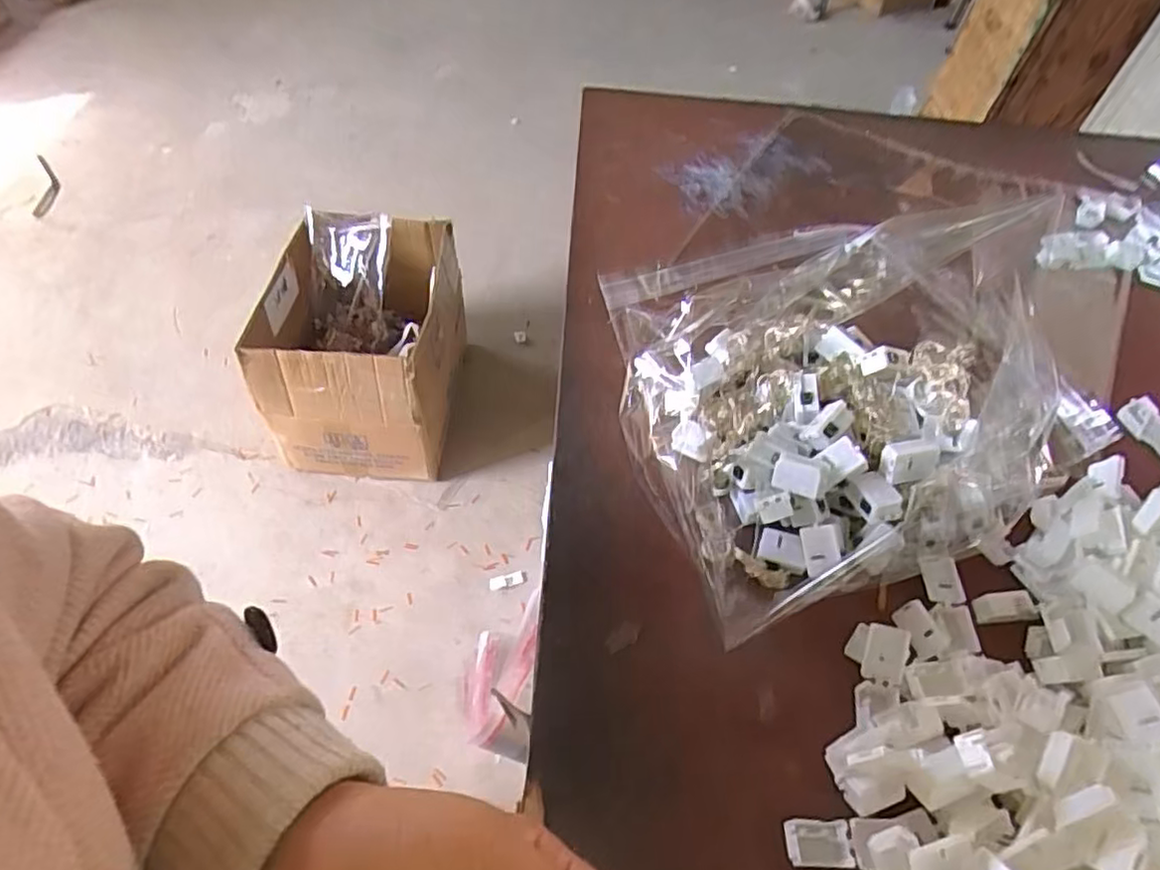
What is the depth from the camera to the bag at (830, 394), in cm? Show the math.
Opposite edges: (636, 464), (1054, 359)
Physical span parallel to the image plane: about 24.1 cm
Span in pixels = sqrt((1054 - 636)^2 + (464 - 359)^2) = 431 px
Focal length: about 650 px
Distance from the camera = focal length * physical span / span in pixels = 650 * 24.1 / 431 = 36.3 cm
